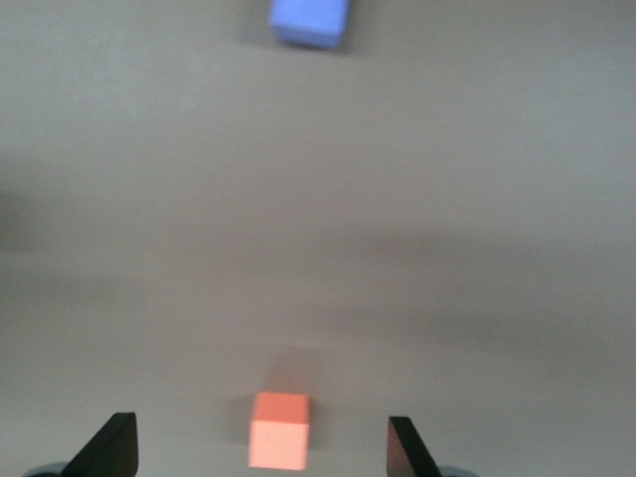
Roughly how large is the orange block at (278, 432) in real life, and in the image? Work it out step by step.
Real span ≈ 8.5 cm
Edges: (276, 468), (282, 393)
Apparent span = √((282 − 276)² + (468 − 393)²) = 75 px
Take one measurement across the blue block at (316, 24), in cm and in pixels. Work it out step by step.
Real span ≈ 6.3 cm
Edges: (270, 24), (344, 24)
Apparent span = 344 − 270 = 74 px
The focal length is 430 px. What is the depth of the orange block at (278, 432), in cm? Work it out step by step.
Depth = focal length × real span / apparent span = 430 × 8.5 / 75 = 48.7 cm
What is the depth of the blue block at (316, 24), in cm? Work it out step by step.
Depth = focal length × real span / apparent span = 430 × 6.3 / 74 = 36.6 cm
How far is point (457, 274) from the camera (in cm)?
48.7
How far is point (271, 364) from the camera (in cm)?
52.3
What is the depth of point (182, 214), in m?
0.469
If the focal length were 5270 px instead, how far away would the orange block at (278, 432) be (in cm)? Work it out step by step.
Depth = focal length × real span / apparent span = 5270 × 8.5 / 75 = 597.3 cm
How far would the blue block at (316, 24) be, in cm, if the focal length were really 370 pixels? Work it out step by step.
Depth = focal length × real span / apparent span = 370 × 6.3 / 74 = 31.5 cm
